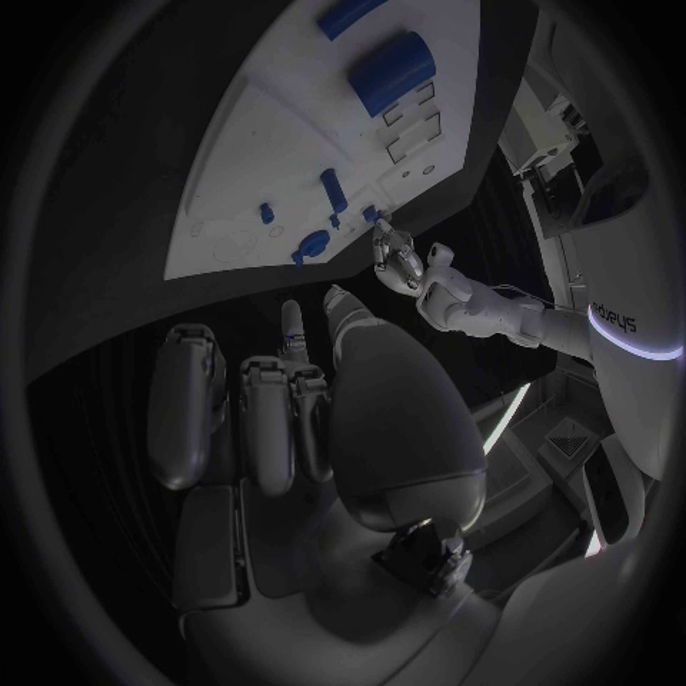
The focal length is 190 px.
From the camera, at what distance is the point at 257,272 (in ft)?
1.153

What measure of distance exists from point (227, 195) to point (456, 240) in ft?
4.521

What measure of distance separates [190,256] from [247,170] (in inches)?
5.07

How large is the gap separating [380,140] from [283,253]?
0.231 meters

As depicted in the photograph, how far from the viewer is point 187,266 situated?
0.199 meters

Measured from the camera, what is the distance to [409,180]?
0.272 metres

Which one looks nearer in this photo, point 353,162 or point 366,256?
point 353,162

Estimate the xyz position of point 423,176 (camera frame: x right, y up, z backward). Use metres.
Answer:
(0.152, 0.236, -0.274)

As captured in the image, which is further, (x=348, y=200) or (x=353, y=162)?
(x=348, y=200)

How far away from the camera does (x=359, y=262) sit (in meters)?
0.702

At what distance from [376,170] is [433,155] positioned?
97 millimetres

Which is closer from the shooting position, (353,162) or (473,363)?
(353,162)

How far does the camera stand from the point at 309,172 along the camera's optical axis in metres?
0.163

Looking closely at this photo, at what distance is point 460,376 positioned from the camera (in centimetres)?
118.4

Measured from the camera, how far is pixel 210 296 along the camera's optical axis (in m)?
0.321

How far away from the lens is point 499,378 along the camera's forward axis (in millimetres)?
1105

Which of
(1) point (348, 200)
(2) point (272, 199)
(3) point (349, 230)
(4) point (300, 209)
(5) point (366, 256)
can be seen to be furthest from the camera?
(5) point (366, 256)

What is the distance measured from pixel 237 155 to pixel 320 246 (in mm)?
250

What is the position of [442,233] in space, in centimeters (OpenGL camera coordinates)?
(70.0, 58.5, -110.5)

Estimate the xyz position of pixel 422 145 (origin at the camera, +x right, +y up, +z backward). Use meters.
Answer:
(0.112, 0.211, -0.190)

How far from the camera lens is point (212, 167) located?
10.1 cm

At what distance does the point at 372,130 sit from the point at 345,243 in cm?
30.1

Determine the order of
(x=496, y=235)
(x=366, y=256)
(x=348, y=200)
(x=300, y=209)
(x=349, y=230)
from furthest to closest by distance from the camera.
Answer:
(x=496, y=235), (x=366, y=256), (x=349, y=230), (x=348, y=200), (x=300, y=209)
